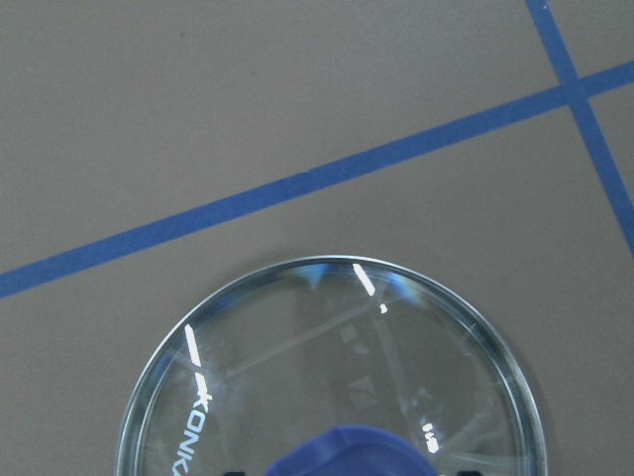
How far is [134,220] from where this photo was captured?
0.659 ft

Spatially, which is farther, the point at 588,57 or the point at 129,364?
the point at 588,57

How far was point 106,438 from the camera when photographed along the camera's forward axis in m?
0.19

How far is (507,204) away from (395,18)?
101 millimetres

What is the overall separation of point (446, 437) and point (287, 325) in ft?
0.27

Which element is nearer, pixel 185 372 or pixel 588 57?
pixel 185 372

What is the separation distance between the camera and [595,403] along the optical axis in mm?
203

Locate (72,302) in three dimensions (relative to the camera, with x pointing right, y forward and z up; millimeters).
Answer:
(-104, 196, -27)

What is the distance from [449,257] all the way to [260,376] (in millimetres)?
98

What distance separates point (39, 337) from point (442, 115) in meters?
0.20

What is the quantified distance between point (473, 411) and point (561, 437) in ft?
0.14

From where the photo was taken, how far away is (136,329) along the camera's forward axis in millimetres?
196

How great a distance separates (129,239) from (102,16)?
103 mm

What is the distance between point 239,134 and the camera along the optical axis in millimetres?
207

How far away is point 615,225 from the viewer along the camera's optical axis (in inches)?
8.33

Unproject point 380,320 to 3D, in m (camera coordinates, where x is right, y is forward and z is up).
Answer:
(0.028, 0.201, -0.035)

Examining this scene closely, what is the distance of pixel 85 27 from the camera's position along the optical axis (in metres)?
0.21

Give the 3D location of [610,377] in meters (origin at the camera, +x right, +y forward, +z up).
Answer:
(0.131, 0.205, -0.061)

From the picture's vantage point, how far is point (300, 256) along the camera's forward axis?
0.20 meters

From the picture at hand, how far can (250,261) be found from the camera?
0.20 m
